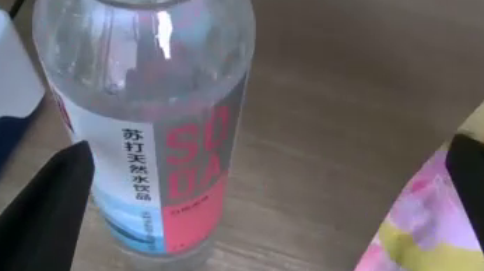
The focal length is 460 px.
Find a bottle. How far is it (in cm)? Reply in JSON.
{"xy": [144, 18], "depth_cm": 9.8}
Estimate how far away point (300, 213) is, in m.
0.27
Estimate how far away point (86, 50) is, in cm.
10.4
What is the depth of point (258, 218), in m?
0.27
